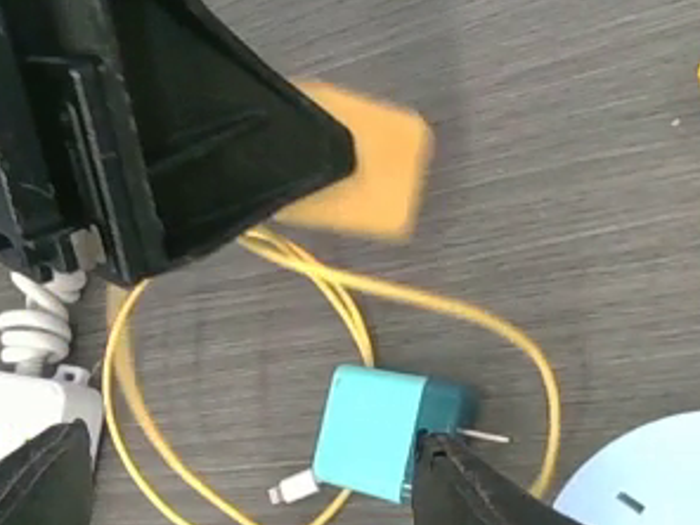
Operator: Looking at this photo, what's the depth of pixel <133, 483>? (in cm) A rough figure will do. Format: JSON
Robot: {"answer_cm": 37}
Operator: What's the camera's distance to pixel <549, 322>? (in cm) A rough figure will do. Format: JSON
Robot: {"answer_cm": 31}
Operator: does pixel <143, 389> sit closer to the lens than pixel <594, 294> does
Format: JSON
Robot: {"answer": false}
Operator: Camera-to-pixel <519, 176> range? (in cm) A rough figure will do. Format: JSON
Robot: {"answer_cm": 33}
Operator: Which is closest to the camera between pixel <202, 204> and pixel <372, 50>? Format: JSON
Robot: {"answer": "pixel <202, 204>"}
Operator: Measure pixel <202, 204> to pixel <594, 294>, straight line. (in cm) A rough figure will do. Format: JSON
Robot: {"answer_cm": 14}
